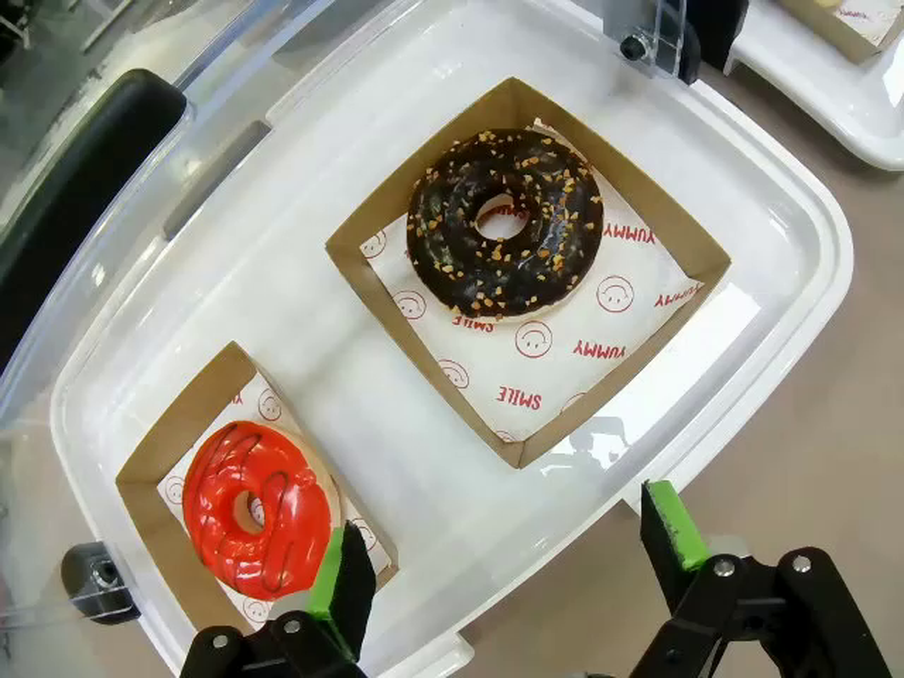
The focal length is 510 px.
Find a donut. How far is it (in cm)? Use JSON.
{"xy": [482, 276], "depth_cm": 21.9}
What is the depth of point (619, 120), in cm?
24.5
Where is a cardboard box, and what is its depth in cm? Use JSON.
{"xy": [510, 105], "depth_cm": 24.2}
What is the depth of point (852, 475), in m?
0.200
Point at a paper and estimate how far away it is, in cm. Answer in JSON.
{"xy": [259, 406], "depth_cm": 26.5}
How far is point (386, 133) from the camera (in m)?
0.276
